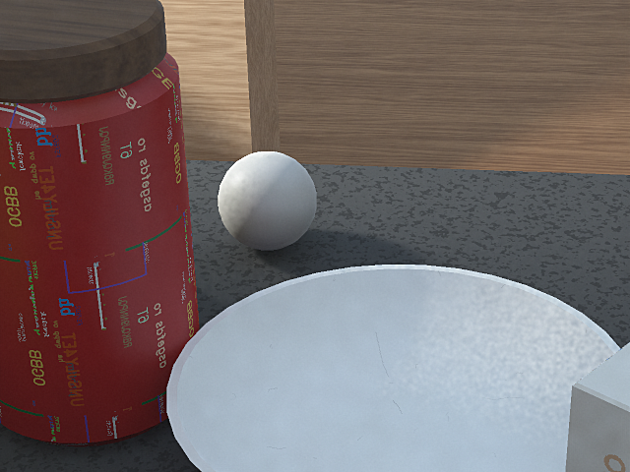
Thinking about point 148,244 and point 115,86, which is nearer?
point 115,86

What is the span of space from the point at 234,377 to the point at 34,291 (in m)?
0.07

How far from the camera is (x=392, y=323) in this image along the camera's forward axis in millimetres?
450

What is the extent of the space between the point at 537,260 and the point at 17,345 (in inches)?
8.12

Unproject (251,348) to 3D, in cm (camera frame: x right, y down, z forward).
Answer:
(-2.0, 3.6, 43.3)

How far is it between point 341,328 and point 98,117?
0.12m

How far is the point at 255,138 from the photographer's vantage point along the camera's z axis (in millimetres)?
1670

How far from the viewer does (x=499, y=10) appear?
2.58m

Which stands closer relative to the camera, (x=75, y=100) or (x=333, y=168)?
(x=75, y=100)

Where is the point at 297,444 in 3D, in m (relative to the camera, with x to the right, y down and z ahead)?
(-0.005, 0.063, 0.409)

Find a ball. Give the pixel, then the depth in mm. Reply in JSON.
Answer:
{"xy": [267, 201], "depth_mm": 499}

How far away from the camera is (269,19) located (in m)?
1.74

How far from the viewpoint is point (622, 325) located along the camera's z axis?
469mm

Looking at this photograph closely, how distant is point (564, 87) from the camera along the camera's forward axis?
224.6cm

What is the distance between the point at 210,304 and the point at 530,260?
121mm

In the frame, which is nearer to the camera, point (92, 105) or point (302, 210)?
point (92, 105)

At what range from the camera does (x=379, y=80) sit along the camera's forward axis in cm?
229.4

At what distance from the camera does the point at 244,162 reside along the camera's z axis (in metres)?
0.51
